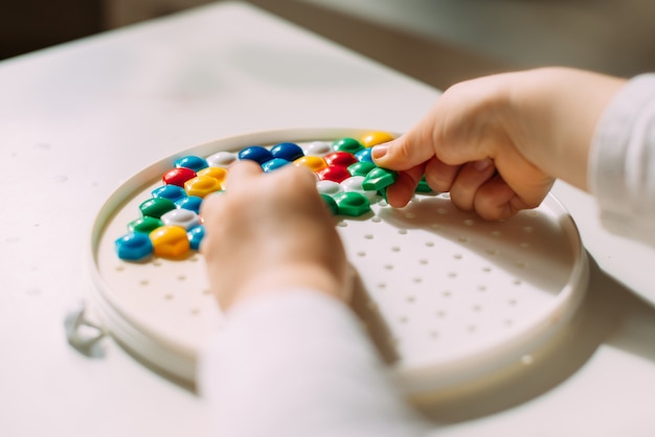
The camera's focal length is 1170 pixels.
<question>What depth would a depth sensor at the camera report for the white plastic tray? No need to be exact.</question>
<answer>49cm</answer>
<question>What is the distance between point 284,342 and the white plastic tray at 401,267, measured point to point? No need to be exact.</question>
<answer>10cm</answer>
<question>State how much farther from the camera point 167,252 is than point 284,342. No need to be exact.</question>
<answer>9cm</answer>
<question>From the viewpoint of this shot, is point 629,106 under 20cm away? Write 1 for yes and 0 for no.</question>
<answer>0</answer>
